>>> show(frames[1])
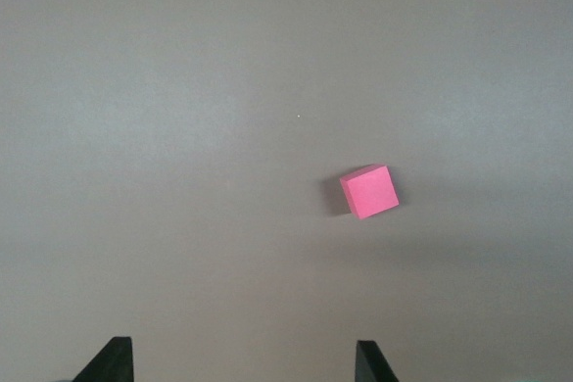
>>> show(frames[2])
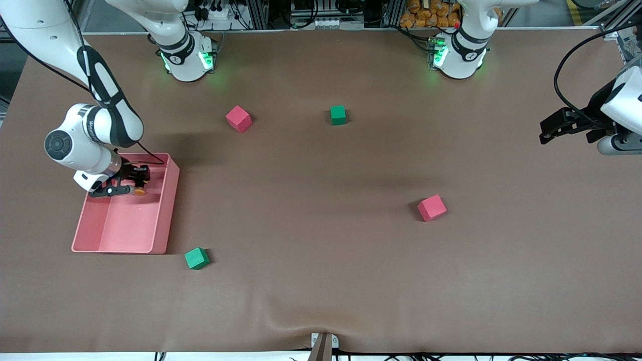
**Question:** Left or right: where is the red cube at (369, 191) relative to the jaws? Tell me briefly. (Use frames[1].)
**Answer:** Right.

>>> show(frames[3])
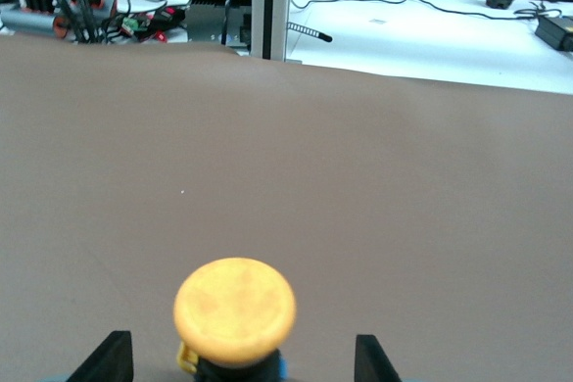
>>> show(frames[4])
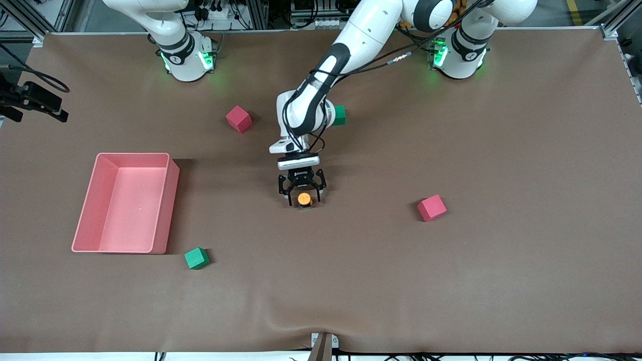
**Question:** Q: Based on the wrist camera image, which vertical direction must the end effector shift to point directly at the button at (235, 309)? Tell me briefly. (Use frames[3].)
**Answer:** Go up to aim at the button at (235, 309).

